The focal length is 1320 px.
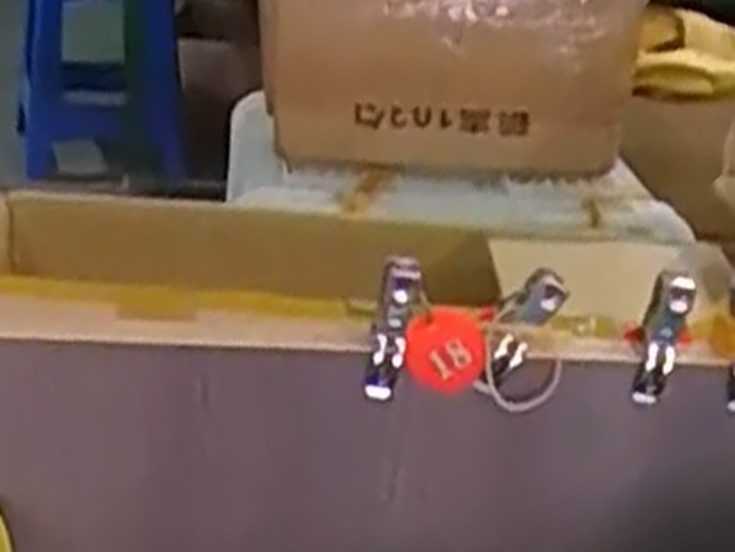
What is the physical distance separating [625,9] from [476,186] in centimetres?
21.0

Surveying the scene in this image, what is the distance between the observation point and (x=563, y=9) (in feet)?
3.73

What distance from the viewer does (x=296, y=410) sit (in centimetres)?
57.0

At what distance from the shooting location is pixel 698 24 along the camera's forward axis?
2.18m

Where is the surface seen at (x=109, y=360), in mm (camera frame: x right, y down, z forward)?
(-104, 34, 545)

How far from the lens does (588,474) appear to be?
1.903ft

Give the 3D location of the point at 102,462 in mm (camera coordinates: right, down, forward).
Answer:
(-113, 79, 577)

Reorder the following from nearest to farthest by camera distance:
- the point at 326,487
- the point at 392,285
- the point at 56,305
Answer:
1. the point at 392,285
2. the point at 326,487
3. the point at 56,305

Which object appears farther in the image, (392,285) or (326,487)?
(326,487)

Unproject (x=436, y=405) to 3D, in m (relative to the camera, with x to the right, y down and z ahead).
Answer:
(0.029, 0.054, 0.555)

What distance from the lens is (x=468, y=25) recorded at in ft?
3.69

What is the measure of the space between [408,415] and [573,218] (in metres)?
0.58

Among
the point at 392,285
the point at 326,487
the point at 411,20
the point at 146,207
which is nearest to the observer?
the point at 392,285

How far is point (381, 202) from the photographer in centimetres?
117.0

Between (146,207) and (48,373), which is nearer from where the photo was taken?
(48,373)

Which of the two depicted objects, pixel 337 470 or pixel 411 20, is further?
pixel 411 20

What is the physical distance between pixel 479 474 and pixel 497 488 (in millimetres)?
12

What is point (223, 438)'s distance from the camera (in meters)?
0.58

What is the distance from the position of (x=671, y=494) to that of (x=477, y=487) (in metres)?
0.09

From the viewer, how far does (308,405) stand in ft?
1.87

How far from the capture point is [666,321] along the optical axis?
54.9cm

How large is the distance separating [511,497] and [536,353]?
7.4cm
